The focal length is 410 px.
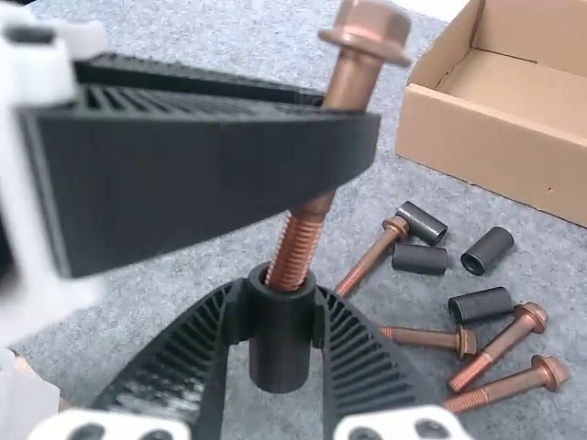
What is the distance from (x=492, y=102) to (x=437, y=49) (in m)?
0.08

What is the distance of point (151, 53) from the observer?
460mm

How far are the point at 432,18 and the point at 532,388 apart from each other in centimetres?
41.5

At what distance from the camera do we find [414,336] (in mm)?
251

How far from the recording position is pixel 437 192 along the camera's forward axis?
1.071ft

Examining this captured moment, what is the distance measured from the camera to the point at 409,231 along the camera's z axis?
0.30 meters

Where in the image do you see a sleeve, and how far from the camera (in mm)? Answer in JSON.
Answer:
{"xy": [277, 346], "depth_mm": 123}

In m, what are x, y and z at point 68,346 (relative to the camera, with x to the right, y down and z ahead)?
(-0.150, 0.081, 0.266)

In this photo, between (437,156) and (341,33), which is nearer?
(341,33)

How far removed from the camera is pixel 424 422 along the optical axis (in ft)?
0.25

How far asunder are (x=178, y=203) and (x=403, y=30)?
6.9cm

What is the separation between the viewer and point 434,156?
1.073 feet

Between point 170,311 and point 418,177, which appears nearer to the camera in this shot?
point 170,311

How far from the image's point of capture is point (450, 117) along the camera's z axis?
0.29m

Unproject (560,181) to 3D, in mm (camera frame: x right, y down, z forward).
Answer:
(172, -26, 277)

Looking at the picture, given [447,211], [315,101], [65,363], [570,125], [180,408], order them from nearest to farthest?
1. [180,408]
2. [315,101]
3. [65,363]
4. [447,211]
5. [570,125]

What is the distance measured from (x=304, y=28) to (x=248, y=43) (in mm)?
67

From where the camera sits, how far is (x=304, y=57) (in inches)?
17.38
